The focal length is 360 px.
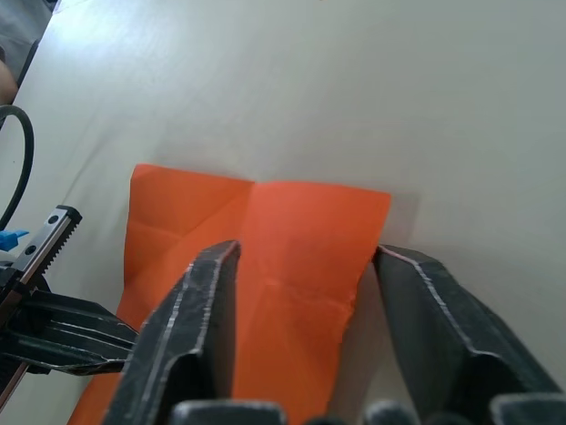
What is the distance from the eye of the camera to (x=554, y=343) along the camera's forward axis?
8.2cm

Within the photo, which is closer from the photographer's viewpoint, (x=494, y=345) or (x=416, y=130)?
(x=494, y=345)

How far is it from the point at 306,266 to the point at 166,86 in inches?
7.19

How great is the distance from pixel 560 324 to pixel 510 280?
14 millimetres

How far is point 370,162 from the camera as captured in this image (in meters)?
0.122

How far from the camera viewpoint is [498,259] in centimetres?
9.3

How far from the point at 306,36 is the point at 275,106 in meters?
0.037

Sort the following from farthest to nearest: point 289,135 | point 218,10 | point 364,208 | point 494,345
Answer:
point 218,10, point 289,135, point 364,208, point 494,345

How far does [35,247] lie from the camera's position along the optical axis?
0.556 ft

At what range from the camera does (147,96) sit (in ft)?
0.815

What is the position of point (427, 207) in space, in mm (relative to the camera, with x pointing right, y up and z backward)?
(43, 1, -106)

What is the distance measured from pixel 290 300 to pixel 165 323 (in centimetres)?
5.3

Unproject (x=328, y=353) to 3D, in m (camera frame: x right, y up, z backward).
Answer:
(0.013, -0.041, -0.102)

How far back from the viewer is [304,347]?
0.106m

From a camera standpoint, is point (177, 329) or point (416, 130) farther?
point (416, 130)

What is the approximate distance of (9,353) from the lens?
0.145 metres

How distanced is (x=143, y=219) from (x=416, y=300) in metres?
0.143

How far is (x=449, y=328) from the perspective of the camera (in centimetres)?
6.4

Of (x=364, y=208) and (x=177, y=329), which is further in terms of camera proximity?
(x=364, y=208)

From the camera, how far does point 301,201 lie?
0.125 metres

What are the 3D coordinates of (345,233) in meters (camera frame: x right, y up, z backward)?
(0.019, -0.006, -0.109)

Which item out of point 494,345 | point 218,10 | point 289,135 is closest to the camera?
point 494,345

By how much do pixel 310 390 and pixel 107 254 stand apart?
16.4cm
